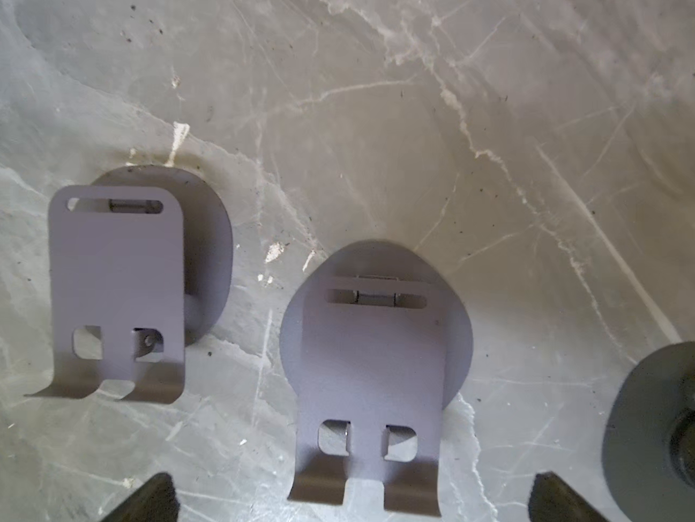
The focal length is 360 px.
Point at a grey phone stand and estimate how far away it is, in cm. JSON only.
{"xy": [376, 327], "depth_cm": 14.8}
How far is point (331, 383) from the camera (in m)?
0.150
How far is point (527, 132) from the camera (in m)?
0.162
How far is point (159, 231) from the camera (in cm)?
14.9
